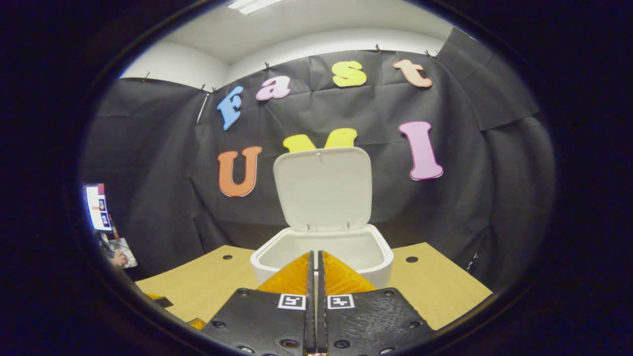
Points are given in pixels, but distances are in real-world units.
Q: What's the length of the vector from the spot at (260,216) to the spot at (322,213)? Tell me briefly.
A: I get 0.521 m.
Q: Pick the farther one: the spot at (322,213) or the spot at (283,118). Tell me briefly.
A: The farther one is the spot at (283,118).
Q: What's the length of the vector from the spot at (342,228) to the spot at (208,162)? Tell me briefly.
A: Around 0.904 m.
Q: depth of the spot at (200,171)
Tell me briefly.
A: Maybe 0.784 m.
Q: Is the camera more than 0.3 m away from the spot at (260,216)? Write 1 for yes and 0 for no.
A: 1
Q: Checking: how far is the spot at (342,228) from my camera right now? Tell me briefly.
A: About 0.330 m.
Q: Could you check if the spot at (295,111) is closer to the camera than 2 m? Write 1 for yes and 0 for no.
A: 1
